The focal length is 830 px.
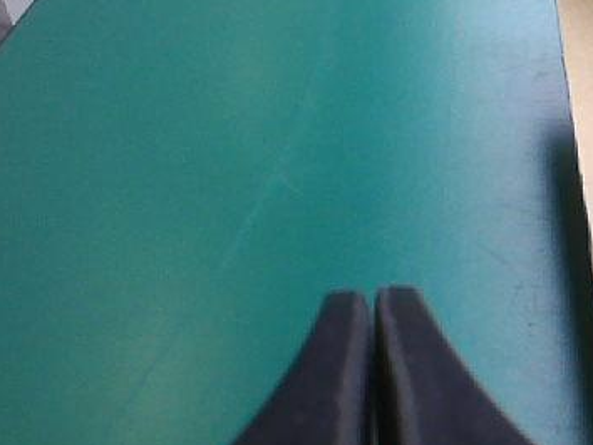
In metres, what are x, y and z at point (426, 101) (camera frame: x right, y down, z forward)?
(0.069, -0.064, 0.433)

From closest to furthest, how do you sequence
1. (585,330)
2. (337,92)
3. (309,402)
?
(309,402) < (585,330) < (337,92)

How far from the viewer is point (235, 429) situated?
31.7 cm

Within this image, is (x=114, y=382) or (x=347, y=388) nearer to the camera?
(x=347, y=388)

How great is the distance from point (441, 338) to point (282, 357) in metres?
0.24

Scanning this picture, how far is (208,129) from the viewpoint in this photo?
0.44 m

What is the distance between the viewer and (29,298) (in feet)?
1.22

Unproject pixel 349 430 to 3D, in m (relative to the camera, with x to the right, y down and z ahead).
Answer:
(0.005, 0.020, 0.083)

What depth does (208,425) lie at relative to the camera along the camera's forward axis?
1.049 feet

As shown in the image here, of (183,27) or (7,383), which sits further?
(183,27)

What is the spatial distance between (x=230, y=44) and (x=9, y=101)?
0.417 ft

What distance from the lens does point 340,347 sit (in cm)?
9.9

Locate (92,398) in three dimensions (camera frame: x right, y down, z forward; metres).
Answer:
(-0.077, 0.066, 0.334)

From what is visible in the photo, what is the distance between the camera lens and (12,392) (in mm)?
342

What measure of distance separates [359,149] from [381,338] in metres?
0.32

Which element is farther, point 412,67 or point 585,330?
point 412,67

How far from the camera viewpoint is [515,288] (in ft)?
1.12

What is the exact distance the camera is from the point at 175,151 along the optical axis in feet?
1.41

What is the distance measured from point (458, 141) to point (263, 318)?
137mm

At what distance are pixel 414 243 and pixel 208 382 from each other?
0.345 feet

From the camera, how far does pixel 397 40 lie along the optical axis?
18.69 inches

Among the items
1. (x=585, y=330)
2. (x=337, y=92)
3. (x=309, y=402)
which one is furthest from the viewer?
(x=337, y=92)

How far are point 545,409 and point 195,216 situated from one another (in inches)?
7.03
